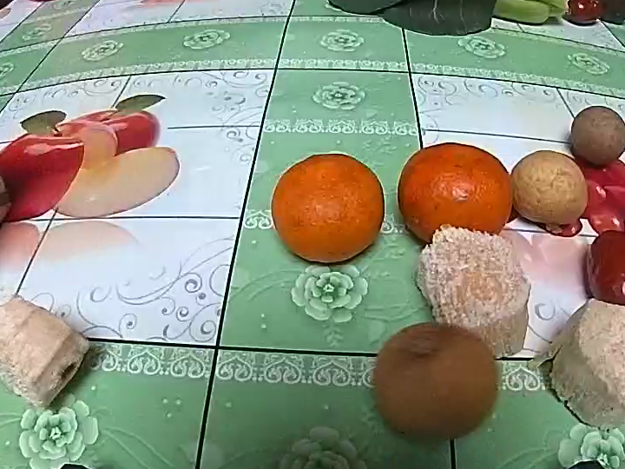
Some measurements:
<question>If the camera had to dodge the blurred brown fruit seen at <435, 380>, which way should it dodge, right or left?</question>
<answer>Left.</answer>
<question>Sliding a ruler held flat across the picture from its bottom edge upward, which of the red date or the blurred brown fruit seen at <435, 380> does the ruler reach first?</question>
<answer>The blurred brown fruit.</answer>
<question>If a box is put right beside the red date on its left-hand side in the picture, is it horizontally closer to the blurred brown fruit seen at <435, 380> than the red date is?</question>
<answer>Yes.</answer>
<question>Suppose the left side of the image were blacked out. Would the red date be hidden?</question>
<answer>No.</answer>
